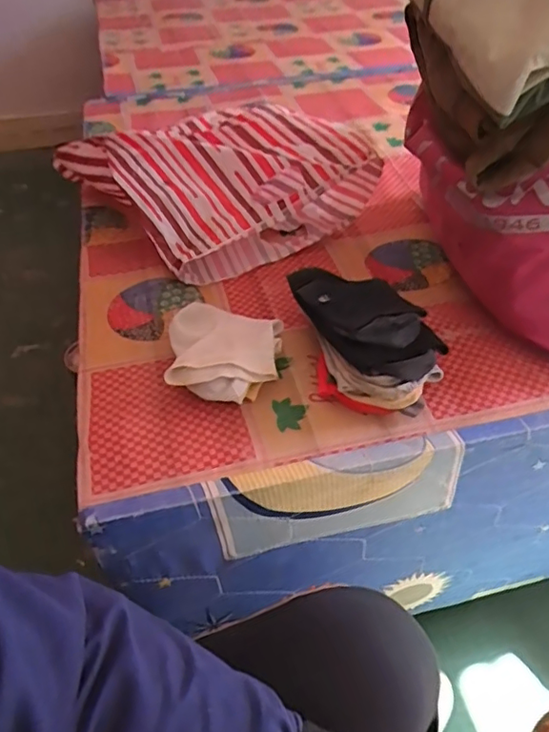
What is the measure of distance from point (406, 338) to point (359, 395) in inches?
2.59

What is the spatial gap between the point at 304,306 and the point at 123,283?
0.241 metres

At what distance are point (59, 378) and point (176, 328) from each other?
738 mm

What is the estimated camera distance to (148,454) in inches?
20.11

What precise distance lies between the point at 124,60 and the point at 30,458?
889 mm

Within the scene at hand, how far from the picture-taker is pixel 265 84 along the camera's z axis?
3.642 feet

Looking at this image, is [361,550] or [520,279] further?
[361,550]

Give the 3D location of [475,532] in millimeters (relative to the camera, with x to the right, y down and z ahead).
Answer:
(226, 187, 632)

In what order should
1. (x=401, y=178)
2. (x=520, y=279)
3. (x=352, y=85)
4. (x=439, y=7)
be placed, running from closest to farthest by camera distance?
(x=439, y=7) → (x=520, y=279) → (x=401, y=178) → (x=352, y=85)

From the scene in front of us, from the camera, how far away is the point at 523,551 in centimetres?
70.8

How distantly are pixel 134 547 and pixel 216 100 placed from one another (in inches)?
34.00

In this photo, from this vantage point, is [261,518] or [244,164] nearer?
[261,518]

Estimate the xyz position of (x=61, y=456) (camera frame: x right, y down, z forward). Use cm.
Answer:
(-41.1, 17.4, 108.2)

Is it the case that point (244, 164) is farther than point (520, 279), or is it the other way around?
point (244, 164)

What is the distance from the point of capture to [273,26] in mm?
1277

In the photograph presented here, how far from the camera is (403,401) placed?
50.9 centimetres

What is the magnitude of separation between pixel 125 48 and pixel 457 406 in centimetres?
105.1

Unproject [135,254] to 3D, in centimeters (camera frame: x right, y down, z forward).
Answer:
(-17.7, -14.3, 71.7)

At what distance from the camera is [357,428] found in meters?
0.523

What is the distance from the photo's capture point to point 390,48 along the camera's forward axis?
1261 millimetres

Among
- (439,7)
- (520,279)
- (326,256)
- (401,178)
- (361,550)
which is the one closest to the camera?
(439,7)

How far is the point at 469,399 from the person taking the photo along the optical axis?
0.549 meters

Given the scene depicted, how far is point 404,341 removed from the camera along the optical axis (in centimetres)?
49.9
